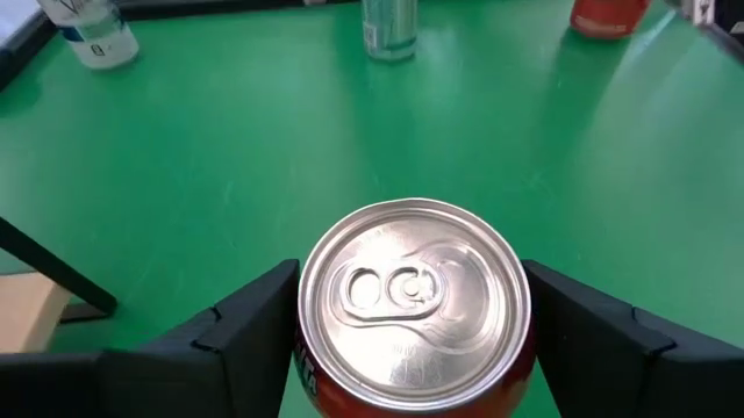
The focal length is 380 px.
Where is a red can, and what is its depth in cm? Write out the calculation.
Pixel: (414, 347)
Edges: (299, 308), (530, 308)
Size in pixels = 530 - 299 = 231 px
Real size ≈ 5.4 cm
Distance = focal length × real size / size in pixels = 380 × 5.4 / 231 = 8.9 cm
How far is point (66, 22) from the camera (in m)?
0.344
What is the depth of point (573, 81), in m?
0.363
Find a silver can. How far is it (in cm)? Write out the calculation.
Pixel: (388, 23)
Edges: (364, 30), (416, 30)
Size in pixels = 416 - 364 = 52 px
Real size ≈ 5.2 cm
Distance = focal length × real size / size in pixels = 380 × 5.2 / 52 = 38.0 cm
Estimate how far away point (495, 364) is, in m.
0.081
